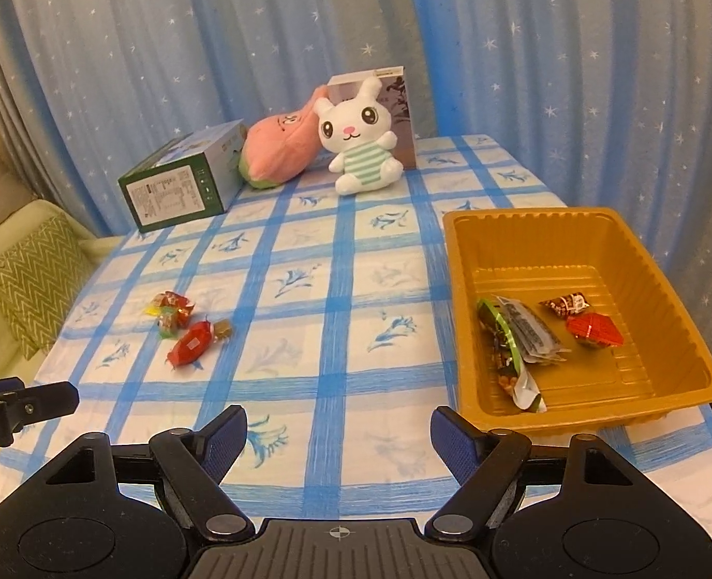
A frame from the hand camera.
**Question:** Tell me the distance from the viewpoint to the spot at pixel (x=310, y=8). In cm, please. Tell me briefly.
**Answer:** The spot at pixel (x=310, y=8) sits 73.7 cm from the camera.

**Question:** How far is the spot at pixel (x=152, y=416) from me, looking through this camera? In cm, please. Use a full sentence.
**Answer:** Relative to the camera, the spot at pixel (x=152, y=416) sits at a depth of 34.4 cm.

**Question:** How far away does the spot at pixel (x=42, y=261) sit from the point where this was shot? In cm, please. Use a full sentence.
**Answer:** The z-distance from the camera to the spot at pixel (x=42, y=261) is 99.9 cm.

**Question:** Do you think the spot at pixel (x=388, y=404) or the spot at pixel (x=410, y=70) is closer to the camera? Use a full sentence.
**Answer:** Out of the spot at pixel (x=388, y=404) and the spot at pixel (x=410, y=70), closest to the camera is the spot at pixel (x=388, y=404).

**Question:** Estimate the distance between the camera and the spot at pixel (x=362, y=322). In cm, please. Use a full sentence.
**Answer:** Relative to the camera, the spot at pixel (x=362, y=322) sits at a depth of 40.3 cm.

